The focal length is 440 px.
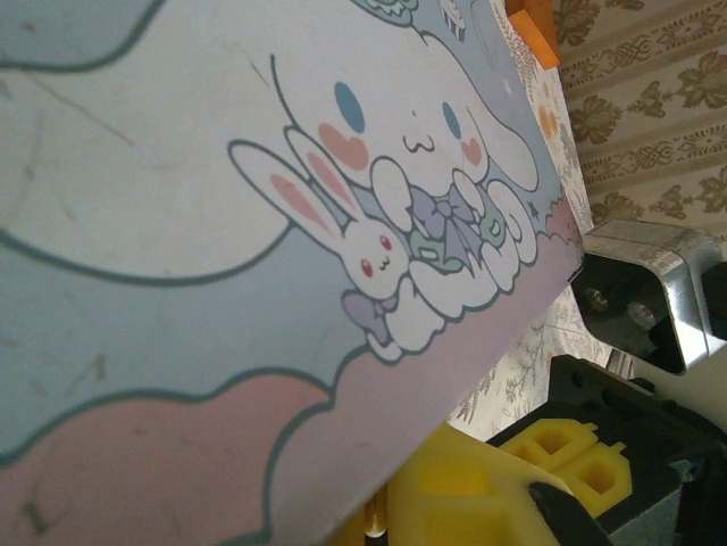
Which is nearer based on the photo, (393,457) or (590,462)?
(393,457)

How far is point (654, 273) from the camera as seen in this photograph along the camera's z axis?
12.4cm

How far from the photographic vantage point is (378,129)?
0.263 ft

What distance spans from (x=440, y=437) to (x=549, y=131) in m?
0.509

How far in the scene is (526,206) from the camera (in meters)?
0.119

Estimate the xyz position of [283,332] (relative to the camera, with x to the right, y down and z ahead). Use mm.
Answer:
(-11, 7, 56)

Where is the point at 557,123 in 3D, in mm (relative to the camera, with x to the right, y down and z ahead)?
(234, -185, 542)

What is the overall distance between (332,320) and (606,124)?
694 millimetres

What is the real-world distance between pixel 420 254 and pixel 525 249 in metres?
0.044

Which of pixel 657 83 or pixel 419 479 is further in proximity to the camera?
pixel 657 83

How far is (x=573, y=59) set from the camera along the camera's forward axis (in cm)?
62.5

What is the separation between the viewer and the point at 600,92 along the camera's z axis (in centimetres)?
61.7

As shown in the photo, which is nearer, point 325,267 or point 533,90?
point 325,267

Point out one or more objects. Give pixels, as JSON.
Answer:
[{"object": "brass glint", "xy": [375, 518]}]

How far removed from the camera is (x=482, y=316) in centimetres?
9.1

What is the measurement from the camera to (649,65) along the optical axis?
22.74 inches

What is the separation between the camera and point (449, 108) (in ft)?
0.336

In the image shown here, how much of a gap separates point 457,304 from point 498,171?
4.5 centimetres
